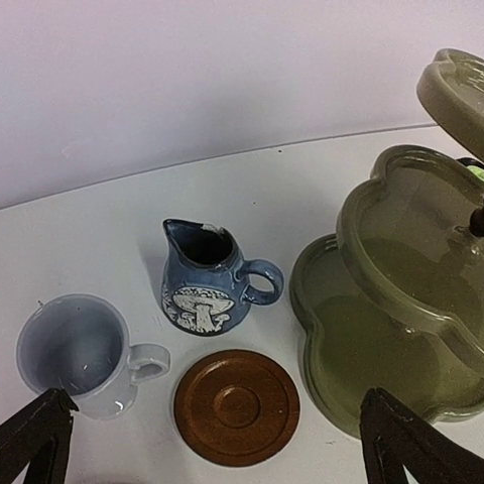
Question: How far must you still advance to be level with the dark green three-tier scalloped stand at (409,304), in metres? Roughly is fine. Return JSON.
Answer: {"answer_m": 0.09}

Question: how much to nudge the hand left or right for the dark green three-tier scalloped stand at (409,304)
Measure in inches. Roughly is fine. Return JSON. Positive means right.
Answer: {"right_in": 5}

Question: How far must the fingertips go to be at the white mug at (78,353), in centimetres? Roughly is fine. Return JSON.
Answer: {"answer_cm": 22}

